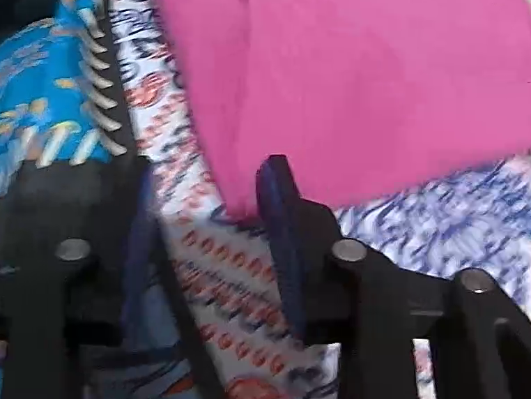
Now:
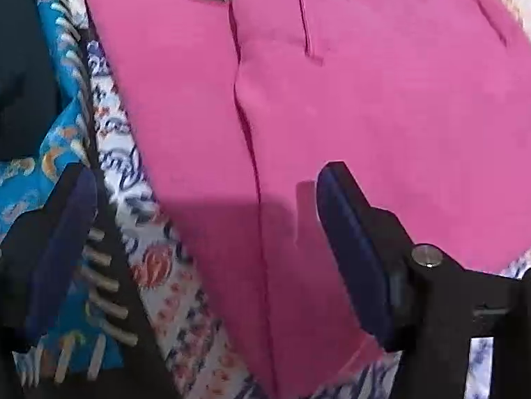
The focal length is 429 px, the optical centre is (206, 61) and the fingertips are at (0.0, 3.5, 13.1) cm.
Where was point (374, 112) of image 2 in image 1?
[362, 21]
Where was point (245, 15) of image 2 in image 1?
out of view
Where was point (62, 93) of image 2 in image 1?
out of view
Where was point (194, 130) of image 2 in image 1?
out of view
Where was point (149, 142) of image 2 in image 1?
out of view
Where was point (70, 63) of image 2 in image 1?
out of view
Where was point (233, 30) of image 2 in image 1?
out of view
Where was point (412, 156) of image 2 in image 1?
[397, 63]
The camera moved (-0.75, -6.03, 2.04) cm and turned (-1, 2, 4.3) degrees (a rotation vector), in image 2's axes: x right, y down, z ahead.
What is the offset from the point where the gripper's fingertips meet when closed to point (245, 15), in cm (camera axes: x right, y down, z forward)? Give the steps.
In image 1: out of view, so can't triangulate
Depth by eye ≈ 19.8 cm
Right of the camera = (x - centre x) * depth / focal length = (245 - 206) * 19.8 / 429 = 1.8 cm
Down from the camera = (y - centre y) * depth / focal length = (15 - 61) * 19.8 / 429 = -2.1 cm
From the fingertips = (right, down, depth) - fingertips = (1.8, -2.1, 19.8) - (0.0, 3.5, 13.1) = (1.8, -5.6, 6.7) cm
If I closed now, would that point be between the fingertips? no
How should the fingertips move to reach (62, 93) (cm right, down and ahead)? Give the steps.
In image 1: out of view, so can't triangulate
Depth by eye ≈ 16.6 cm
Right of the camera ≈ -5.8 cm
Down from the camera ≈ 1.3 cm
From the fingertips = (right, down, depth) - fingertips = (-5.8, 1.3, 16.6) - (0.0, 3.5, 13.1) = (-5.8, -2.2, 3.5) cm
If I closed now, would that point be between the fingertips? no
